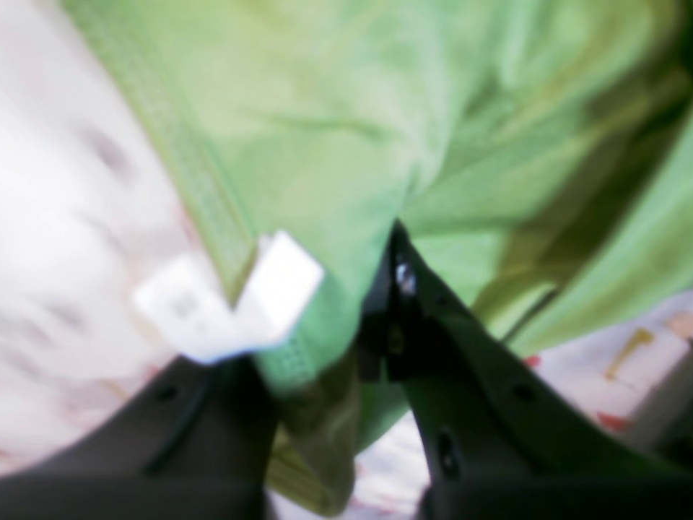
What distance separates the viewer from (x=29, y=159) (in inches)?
3.93

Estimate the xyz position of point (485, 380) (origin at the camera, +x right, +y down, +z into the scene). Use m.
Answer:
(0.023, 0.020, 0.063)

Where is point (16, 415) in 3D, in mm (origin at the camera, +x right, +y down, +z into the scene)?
(-107, 51, 127)

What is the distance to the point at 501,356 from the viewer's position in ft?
0.229

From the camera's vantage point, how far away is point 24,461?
134mm

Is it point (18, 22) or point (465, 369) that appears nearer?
point (465, 369)

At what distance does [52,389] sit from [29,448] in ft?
0.089

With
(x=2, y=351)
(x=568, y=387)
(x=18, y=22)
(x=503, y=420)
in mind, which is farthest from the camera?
(x=568, y=387)

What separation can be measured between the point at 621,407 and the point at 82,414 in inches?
8.61

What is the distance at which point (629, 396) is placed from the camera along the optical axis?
17.3 cm

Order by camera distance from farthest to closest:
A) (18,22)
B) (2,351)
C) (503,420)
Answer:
(2,351), (18,22), (503,420)

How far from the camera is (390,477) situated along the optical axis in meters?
0.173

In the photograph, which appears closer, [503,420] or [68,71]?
[503,420]

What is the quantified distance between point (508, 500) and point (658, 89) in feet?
0.401

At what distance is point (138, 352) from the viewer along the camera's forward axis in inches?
5.04

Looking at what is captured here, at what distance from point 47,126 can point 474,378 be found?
0.376 feet

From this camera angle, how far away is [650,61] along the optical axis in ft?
0.360

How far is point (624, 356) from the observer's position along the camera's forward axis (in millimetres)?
166

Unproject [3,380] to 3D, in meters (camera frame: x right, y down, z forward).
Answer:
(-0.107, 0.037, 0.121)

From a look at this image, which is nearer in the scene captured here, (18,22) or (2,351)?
(18,22)

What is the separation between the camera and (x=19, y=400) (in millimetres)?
125

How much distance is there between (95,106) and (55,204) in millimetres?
29
